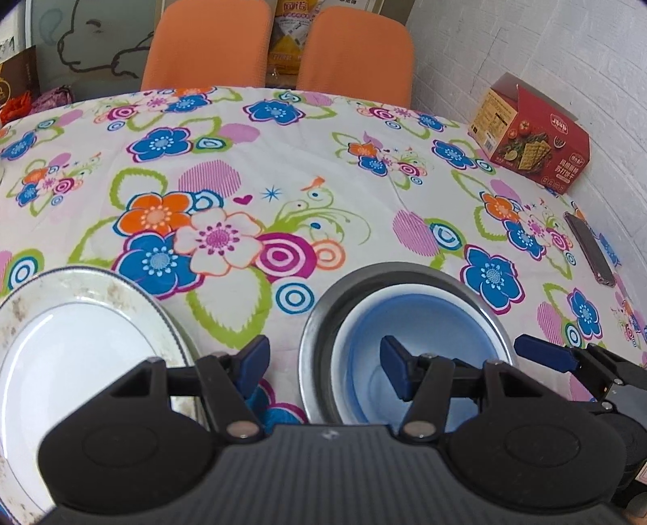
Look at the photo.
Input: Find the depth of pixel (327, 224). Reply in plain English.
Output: The camera is separated from pixel (327, 224) by 264 millimeters.
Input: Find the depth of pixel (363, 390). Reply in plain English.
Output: The camera is separated from pixel (363, 390) by 167 millimeters.
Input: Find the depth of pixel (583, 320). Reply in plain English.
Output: The camera is separated from pixel (583, 320) by 281 millimeters.
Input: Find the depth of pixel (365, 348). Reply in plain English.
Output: The camera is separated from pixel (365, 348) by 171 millimeters.
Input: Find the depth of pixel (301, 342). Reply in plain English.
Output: The camera is separated from pixel (301, 342) by 148 millimeters.
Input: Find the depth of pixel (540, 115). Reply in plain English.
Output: The camera is separated from pixel (540, 115) by 383 millimeters.
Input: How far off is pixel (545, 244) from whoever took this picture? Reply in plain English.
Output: From where the picture was taken, pixel (545, 244) is about 352 millimeters away.
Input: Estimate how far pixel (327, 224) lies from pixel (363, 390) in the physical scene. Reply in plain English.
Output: The distance separating pixel (363, 390) and pixel (327, 224) is roughly 149 millimeters.
